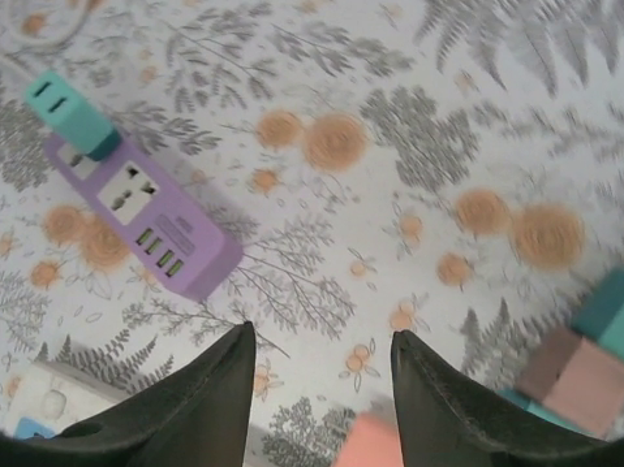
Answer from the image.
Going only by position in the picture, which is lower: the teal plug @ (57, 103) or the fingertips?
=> the fingertips
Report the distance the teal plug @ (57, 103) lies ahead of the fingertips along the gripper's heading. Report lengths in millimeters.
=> around 190 mm
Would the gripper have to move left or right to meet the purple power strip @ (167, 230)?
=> left
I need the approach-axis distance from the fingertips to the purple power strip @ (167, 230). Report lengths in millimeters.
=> around 144 mm
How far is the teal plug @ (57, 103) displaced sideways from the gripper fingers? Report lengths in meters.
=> left 0.160 m
